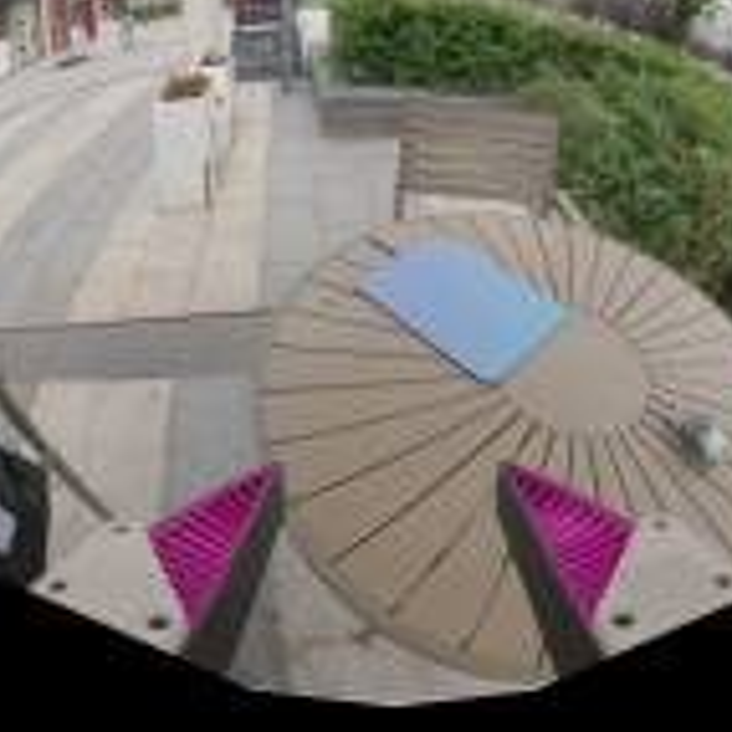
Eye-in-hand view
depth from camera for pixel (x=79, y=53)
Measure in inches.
222.8 inches.
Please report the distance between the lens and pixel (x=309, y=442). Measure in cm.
46.9 centimetres.
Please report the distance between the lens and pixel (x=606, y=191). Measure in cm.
219.7 centimetres.
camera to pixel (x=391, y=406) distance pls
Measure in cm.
50.7 centimetres.
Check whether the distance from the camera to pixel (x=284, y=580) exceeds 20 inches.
Yes.
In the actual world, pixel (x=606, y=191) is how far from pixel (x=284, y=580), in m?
2.514 metres.
